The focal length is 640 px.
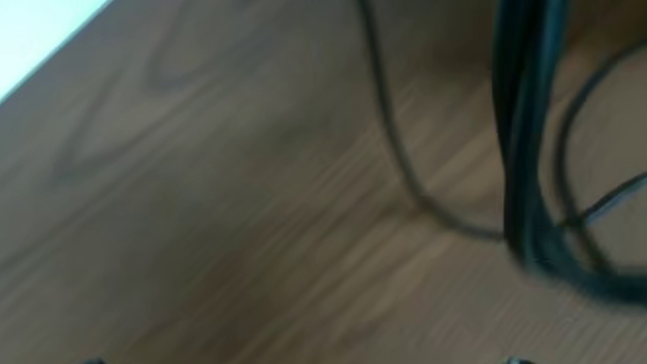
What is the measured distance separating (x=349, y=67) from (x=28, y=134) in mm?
248

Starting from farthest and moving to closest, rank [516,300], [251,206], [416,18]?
[416,18]
[251,206]
[516,300]

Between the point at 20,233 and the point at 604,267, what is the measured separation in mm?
372

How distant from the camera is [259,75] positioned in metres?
0.453

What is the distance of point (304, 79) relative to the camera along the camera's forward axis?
0.444m

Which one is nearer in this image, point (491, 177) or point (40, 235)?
point (491, 177)

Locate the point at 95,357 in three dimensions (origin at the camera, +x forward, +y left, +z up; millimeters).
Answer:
(382, 138, -106)

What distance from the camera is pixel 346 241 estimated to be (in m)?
0.382

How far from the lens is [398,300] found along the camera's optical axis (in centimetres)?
36.0

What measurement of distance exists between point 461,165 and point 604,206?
0.083 m

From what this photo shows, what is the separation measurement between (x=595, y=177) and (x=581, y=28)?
108 mm

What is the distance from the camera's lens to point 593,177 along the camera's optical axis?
0.368 metres

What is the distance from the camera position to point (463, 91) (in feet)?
1.350

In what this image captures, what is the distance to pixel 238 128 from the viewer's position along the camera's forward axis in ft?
1.431

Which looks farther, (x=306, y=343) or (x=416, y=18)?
(x=416, y=18)

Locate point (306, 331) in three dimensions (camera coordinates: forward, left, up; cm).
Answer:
(36.3, 1.0, -8.5)

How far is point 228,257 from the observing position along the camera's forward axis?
1.292 feet

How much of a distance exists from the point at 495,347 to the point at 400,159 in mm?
125

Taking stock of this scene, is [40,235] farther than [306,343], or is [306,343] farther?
[40,235]

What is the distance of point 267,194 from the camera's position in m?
0.408

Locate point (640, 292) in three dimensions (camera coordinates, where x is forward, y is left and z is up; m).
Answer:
(0.335, -0.165, -0.058)

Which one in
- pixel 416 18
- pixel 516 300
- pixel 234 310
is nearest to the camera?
pixel 516 300

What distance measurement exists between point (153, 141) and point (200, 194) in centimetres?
6.0
